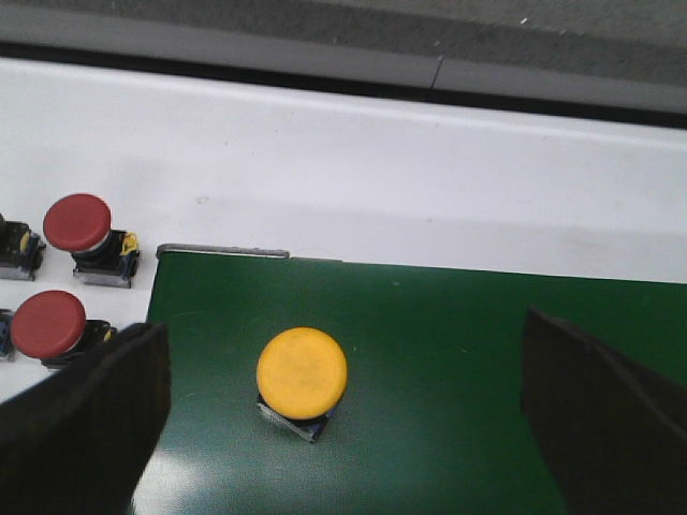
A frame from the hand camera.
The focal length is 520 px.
Depth check: which is nearer the camera, pixel (335, 414) or pixel (62, 53)?
=> pixel (335, 414)
depth from camera for pixel (385, 435)
=> 28.4 cm
Which is more close to camera, pixel (396, 452) or pixel (12, 140)?
=> pixel (396, 452)
Distance of pixel (494, 232) from the lens?
=> 42.2 cm
Pixel (303, 133) closer than 90 cm to the lens?
=> yes
Give an estimate of the distance between pixel (12, 140) and pixel (385, 435).
=> 36.3 cm
